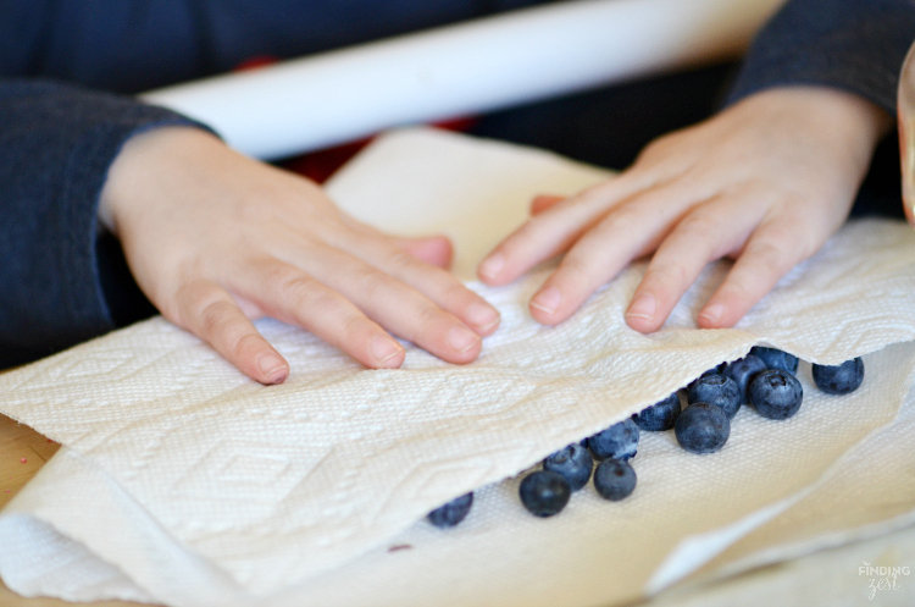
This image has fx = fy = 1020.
Along the viewing direction, how far away is the surface at x=776, y=412?
11.0 in
Is it the blueberry located at x=703, y=428 or the surface at x=160, y=207 that's farther from the camera?
the surface at x=160, y=207
What is the distance between the camera and the surface at x=123, y=388?
11.2 in
What is the depth value of the surface at x=186, y=351?
12.0 in
What is the distance between the surface at x=160, y=207 and the blueberry located at x=703, y=428, measured point to point?
7.5 in
The surface at x=123, y=388 and the surface at x=776, y=412: distance?
7.1 in
